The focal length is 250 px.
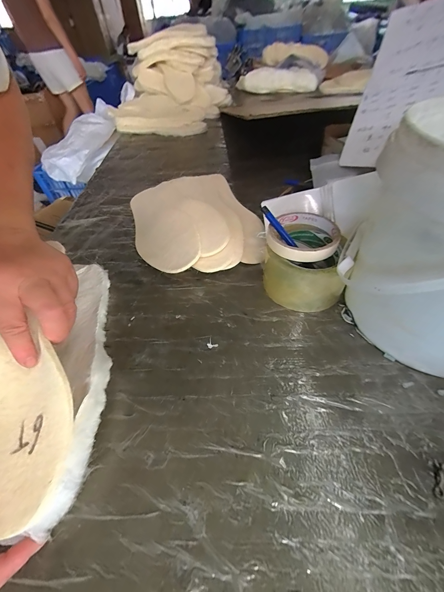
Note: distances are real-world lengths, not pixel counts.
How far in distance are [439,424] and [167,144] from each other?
848mm

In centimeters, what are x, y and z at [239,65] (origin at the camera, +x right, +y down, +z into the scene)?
(7.8, -100.8, 110.0)

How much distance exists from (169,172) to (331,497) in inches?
25.97

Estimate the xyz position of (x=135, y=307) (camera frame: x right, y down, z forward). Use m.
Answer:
(-0.117, 0.016, 0.340)

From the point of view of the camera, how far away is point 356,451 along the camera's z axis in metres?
0.220

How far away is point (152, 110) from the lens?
2.968 feet

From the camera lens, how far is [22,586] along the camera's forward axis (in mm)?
175

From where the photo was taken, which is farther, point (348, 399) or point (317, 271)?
point (317, 271)

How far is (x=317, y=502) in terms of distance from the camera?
0.199 meters

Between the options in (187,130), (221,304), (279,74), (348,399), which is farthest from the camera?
(279,74)

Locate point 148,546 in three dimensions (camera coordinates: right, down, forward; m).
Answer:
(-0.055, 0.186, 0.187)

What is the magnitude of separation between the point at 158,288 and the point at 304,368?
22.0 cm

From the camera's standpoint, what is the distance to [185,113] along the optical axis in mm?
817

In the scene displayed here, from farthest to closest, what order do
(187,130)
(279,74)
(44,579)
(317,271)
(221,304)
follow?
1. (279,74)
2. (187,130)
3. (221,304)
4. (317,271)
5. (44,579)

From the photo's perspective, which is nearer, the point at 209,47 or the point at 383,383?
the point at 383,383

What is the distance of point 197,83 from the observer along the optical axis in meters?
0.905

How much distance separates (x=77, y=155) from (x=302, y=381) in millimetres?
1213

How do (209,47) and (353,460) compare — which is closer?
(353,460)

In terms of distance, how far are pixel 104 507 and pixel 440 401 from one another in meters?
0.316

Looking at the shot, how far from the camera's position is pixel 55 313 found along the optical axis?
0.679 ft

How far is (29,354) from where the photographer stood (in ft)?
0.724

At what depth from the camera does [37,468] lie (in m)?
0.188

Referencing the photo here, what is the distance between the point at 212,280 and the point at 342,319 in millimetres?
181
